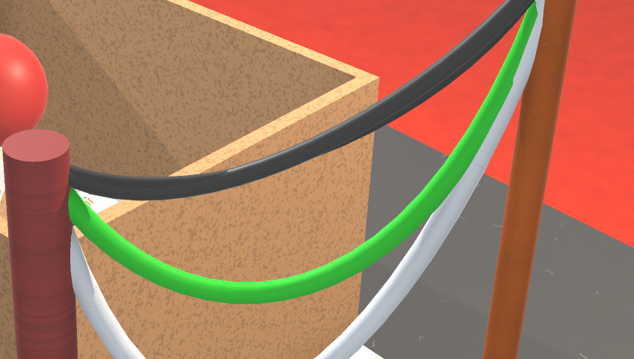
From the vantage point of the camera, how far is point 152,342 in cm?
83.3

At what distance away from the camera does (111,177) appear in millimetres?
578

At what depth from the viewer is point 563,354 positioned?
103.8 cm

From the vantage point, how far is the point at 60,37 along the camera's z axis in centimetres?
111.8

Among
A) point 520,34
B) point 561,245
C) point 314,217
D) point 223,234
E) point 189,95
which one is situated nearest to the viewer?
point 520,34

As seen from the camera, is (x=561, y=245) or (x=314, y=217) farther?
(x=561, y=245)

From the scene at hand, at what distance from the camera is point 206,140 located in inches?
41.35

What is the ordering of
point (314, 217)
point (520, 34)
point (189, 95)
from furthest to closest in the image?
point (189, 95) → point (314, 217) → point (520, 34)

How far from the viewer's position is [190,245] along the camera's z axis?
82.6 centimetres

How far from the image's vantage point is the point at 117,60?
3.552 feet

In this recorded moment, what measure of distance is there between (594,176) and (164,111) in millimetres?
1940

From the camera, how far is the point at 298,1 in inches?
140.64

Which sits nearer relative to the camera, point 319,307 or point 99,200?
point 99,200

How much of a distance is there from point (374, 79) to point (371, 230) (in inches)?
10.56

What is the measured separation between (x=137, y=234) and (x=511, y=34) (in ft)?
9.150

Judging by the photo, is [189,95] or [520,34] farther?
[189,95]

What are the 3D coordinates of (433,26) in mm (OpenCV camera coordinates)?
(296, -390, 3487)

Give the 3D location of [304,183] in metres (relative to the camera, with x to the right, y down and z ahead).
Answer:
(-0.008, 0.003, 0.904)

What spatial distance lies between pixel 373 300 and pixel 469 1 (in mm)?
3087

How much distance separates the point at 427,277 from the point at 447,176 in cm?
53.5

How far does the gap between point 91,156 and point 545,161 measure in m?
0.636

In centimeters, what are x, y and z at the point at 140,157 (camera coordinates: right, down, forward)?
(-14.3, -1.8, 111.0)

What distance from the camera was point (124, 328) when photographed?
80.4cm
